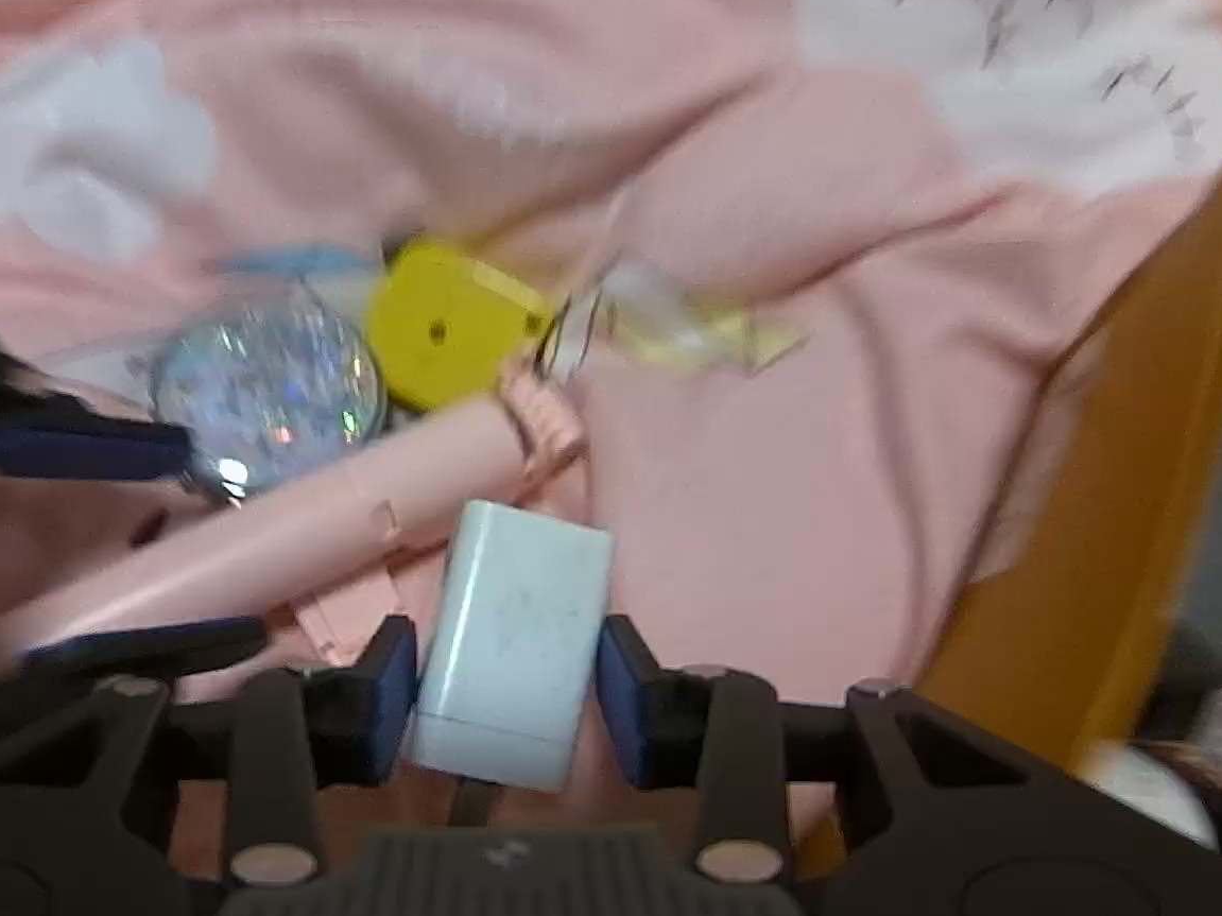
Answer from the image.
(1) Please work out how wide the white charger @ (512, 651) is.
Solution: Approximately 2.6 centimeters.
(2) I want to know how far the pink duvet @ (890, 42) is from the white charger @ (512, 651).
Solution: Approximately 24.4 centimeters.
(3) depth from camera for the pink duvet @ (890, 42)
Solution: Approximately 23.2 centimeters.
